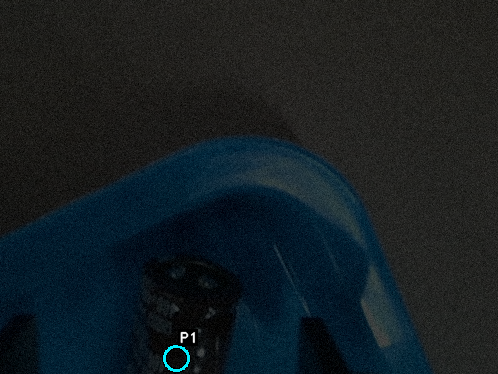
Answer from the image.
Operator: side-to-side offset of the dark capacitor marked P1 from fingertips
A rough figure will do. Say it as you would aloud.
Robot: Four millimetres right.
